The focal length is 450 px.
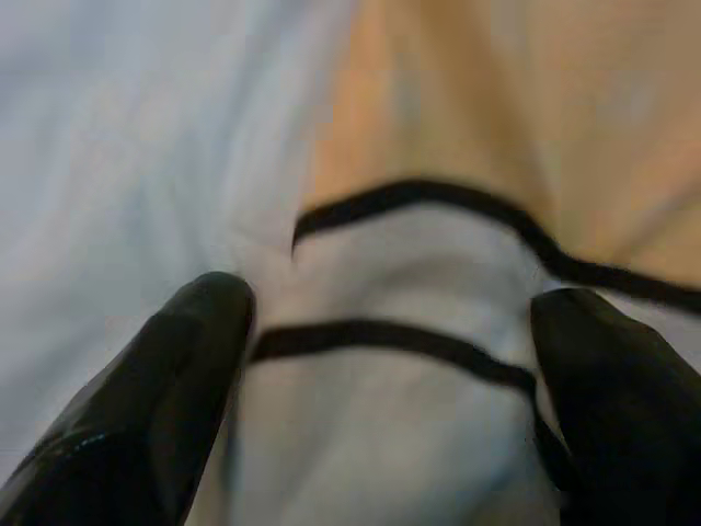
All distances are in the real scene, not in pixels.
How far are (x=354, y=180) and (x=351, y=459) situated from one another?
0.052 metres

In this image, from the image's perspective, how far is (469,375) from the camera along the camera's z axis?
86 mm

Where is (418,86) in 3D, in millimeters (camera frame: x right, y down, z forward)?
(12, -34, 85)

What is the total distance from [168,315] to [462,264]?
0.180 ft

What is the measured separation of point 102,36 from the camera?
0.341ft

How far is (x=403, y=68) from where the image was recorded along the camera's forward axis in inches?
3.32

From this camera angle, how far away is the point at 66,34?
0.341 feet

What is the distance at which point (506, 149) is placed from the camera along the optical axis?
90 mm

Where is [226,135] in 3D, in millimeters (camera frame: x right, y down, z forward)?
(-29, -29, 100)

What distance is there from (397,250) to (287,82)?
0.046 m

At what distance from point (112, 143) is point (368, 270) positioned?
0.067 metres

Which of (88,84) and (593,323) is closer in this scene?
(593,323)

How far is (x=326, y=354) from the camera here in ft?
0.281

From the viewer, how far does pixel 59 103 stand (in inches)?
4.13

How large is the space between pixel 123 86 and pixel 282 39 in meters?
0.039

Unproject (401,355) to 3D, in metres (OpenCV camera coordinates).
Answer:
(0.009, 0.017, 0.086)

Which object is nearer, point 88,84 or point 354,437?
point 354,437

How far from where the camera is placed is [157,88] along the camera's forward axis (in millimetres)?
102

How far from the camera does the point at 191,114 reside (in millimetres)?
101

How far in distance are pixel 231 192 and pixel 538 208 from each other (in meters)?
0.066
